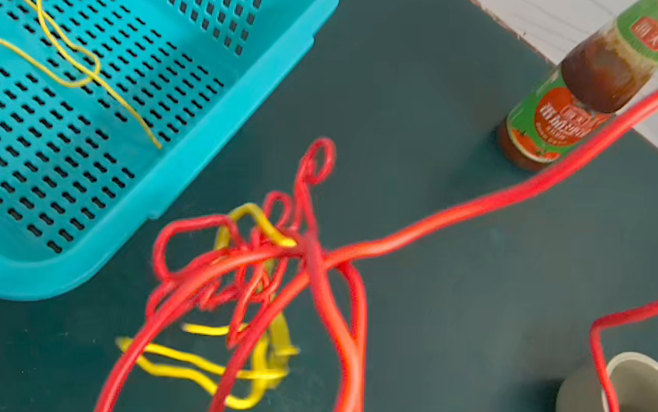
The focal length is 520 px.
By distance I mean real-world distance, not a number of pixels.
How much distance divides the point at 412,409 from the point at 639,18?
271 millimetres

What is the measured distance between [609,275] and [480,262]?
0.389 ft

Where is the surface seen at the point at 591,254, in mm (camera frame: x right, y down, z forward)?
(210, 35, 441)

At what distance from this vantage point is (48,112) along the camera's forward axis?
324 millimetres

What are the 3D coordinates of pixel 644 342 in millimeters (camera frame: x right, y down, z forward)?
(238, 96, 420)

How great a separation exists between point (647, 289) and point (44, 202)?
456 mm

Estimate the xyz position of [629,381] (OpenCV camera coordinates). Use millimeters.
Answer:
(189, 104, 352)

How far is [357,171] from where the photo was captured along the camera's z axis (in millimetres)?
396

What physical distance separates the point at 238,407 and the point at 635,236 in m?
0.365

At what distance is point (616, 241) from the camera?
45.6 cm

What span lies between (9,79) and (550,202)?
42.0cm

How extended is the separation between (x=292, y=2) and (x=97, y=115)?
5.84 inches

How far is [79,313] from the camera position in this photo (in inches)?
11.28

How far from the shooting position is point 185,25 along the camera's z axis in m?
0.383

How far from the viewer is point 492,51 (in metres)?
0.509

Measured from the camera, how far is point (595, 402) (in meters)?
0.327

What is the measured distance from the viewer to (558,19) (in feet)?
1.852

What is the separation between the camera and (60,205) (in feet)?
0.997
